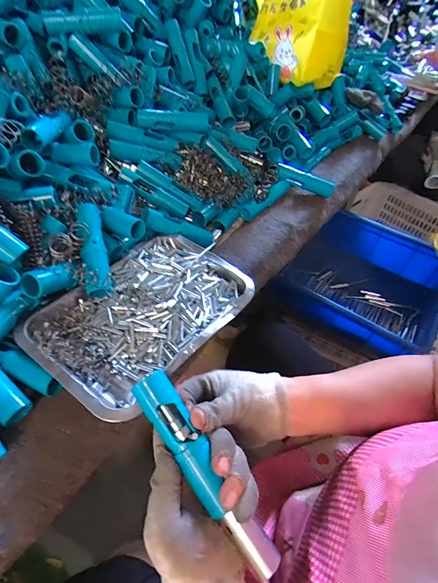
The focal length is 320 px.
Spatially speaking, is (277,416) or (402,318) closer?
(277,416)

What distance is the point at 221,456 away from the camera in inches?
9.66

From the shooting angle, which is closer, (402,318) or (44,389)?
(44,389)

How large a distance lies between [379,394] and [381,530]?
0.144 meters

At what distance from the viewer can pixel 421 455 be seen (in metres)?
0.228

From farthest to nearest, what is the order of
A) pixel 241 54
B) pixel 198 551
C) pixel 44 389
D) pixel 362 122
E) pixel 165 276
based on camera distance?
pixel 362 122 > pixel 241 54 > pixel 165 276 > pixel 44 389 > pixel 198 551

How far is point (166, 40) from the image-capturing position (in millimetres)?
658

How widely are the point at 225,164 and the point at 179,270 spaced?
0.291m

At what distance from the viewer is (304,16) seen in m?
0.669

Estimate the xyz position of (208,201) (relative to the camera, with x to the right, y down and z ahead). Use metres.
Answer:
(-0.017, -0.154, 0.561)

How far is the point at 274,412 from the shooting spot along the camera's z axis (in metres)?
0.296

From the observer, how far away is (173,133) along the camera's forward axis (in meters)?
0.583

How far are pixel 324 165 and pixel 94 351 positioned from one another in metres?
0.620

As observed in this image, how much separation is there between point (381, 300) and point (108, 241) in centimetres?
73.6

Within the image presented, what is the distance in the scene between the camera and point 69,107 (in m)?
0.528

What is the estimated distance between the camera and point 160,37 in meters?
0.662

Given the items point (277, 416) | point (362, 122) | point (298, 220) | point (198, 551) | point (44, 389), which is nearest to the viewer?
point (198, 551)

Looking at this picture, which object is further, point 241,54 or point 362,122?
point 362,122

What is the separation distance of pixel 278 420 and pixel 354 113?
2.678ft

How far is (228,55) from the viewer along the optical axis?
69.8 cm

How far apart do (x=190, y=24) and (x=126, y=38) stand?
0.185m

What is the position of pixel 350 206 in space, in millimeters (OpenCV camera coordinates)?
(557, -358, 1359)

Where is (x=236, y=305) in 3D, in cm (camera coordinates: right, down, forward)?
(2.3, 1.8, 42.4)
